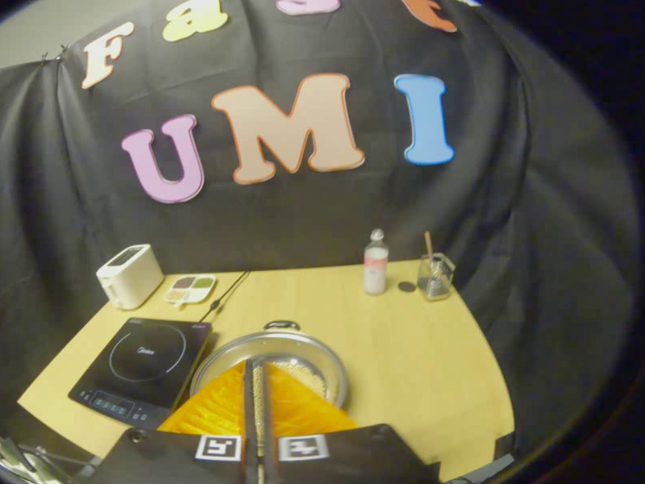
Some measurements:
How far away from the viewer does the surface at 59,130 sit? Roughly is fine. The depth is 41cm.
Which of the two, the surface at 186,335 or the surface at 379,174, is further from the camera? the surface at 379,174
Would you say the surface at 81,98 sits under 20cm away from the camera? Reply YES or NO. NO.
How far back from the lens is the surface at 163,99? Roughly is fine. 53cm from the camera.
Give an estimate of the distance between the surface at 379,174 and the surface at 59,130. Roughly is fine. Close to 102cm.
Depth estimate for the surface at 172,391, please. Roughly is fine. Roughly 34cm from the viewpoint.
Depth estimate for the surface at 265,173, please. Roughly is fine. Its depth is about 71cm.
